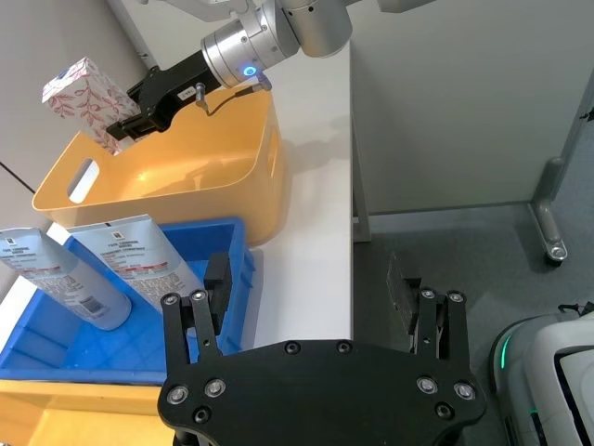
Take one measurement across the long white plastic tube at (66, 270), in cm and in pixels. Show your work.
Physical size ≈ 5.5 cm
Opposite edges: (49, 295), (76, 256)
Size in the image = √((76 - 49)² + (295 - 256)²) = 47 px
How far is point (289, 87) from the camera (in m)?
0.858
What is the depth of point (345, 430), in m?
0.097
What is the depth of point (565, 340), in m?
0.744
